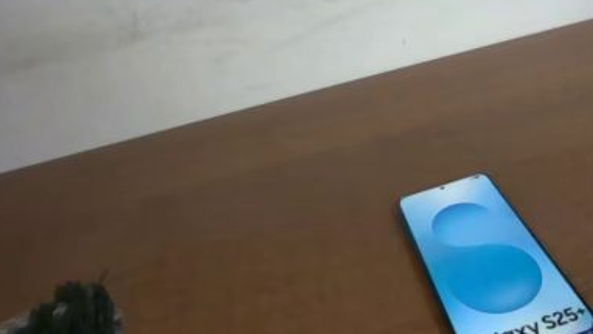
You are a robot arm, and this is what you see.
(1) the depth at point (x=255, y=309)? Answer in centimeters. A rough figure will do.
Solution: about 35 centimeters
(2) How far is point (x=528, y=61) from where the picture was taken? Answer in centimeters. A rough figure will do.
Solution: about 54 centimeters
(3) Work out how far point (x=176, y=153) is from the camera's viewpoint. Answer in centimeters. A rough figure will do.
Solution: about 59 centimeters
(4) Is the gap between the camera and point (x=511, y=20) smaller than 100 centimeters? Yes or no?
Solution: yes
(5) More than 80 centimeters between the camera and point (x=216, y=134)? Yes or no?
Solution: no
